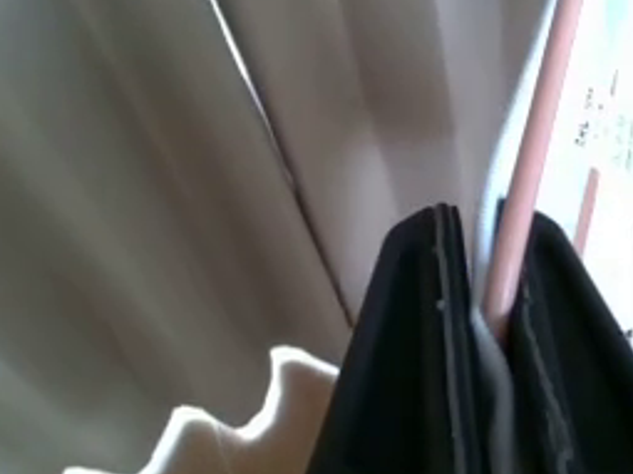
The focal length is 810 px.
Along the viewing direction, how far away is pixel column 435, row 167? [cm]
94.4 cm

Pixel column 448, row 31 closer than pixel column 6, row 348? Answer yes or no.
yes

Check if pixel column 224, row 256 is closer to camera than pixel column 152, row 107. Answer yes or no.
no

